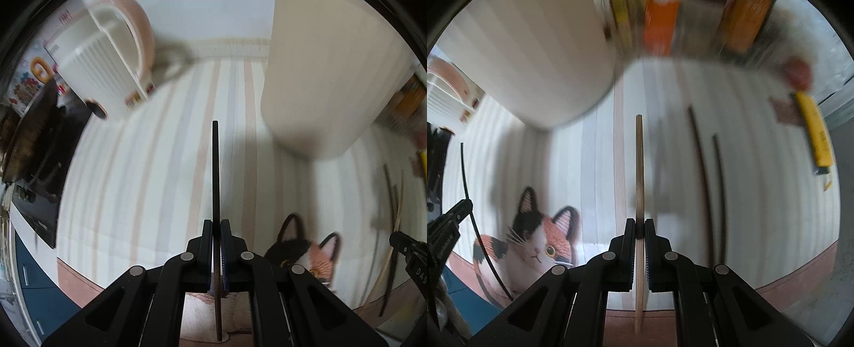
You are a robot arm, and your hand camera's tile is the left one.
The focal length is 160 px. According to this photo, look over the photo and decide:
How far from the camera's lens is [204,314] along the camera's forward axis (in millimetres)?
145

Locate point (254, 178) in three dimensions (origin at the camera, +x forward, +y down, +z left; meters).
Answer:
(0.194, -0.002, -0.047)

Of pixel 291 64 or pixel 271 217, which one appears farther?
pixel 271 217

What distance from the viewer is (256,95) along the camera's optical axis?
0.235 metres

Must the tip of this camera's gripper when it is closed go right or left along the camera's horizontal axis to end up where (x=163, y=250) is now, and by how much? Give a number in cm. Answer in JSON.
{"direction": "left", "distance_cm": 6.2}

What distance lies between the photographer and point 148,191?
0.204 m

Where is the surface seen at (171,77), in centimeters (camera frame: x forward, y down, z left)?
(27.5, -20.6, 8.7)

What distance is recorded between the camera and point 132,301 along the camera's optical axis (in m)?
0.043

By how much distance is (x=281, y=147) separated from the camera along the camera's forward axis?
7.93 inches

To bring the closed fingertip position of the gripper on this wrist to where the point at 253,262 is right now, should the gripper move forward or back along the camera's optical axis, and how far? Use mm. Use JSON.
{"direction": "back", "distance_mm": 61}

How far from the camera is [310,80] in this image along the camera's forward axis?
0.096 m

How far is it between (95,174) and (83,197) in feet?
0.159

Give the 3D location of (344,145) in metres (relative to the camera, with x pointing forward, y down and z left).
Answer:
(0.146, -0.041, -0.154)

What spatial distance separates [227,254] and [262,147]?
161mm

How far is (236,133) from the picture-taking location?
0.706 ft

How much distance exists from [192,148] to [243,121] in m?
0.083

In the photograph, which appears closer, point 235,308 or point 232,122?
point 235,308

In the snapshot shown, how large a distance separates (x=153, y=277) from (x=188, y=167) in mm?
158

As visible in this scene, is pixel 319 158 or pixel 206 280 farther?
pixel 319 158

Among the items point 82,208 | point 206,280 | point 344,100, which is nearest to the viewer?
point 206,280

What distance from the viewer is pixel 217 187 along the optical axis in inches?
5.21

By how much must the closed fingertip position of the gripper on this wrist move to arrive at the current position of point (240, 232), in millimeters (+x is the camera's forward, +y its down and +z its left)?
(45, 24, -28)

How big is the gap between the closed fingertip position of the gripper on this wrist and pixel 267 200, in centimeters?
8.2

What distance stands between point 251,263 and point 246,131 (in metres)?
0.183

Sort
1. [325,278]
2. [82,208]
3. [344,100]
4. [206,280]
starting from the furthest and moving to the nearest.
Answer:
1. [82,208]
2. [325,278]
3. [344,100]
4. [206,280]

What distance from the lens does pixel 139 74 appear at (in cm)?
20.1

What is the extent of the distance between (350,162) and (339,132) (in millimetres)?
98
